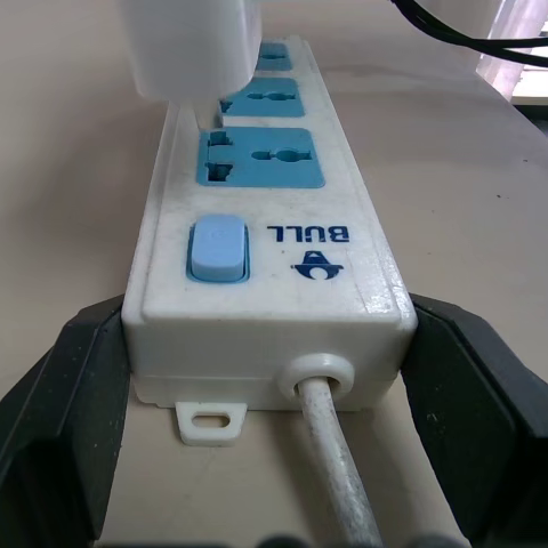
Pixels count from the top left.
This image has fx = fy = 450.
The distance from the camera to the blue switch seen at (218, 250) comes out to 91 mm.
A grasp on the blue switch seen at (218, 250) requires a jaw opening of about 12 mm.
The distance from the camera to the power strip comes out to 90 mm.
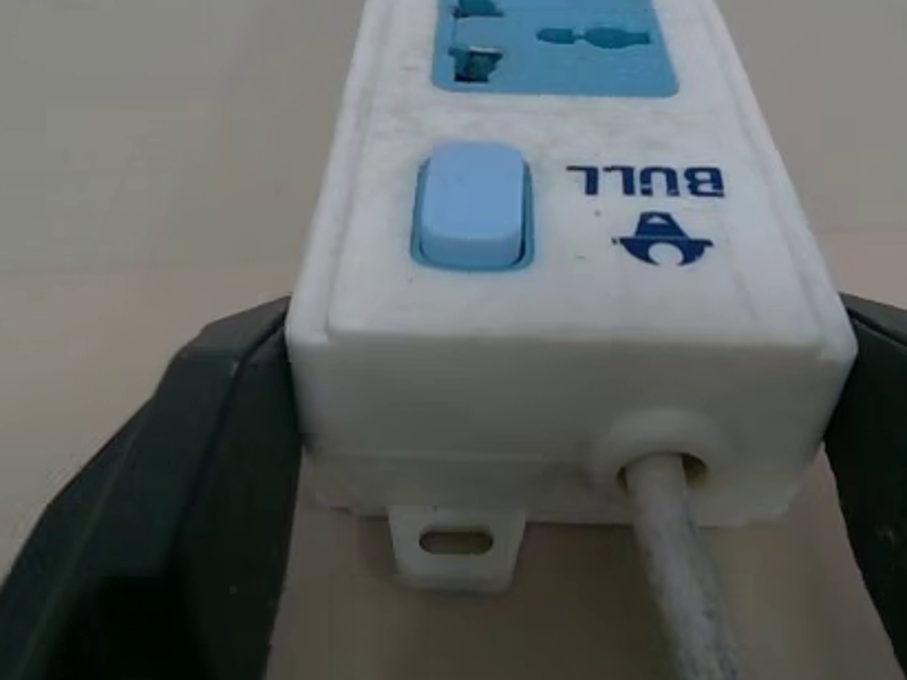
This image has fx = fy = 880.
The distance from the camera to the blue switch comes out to 88 mm.
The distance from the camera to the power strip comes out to 84 mm.
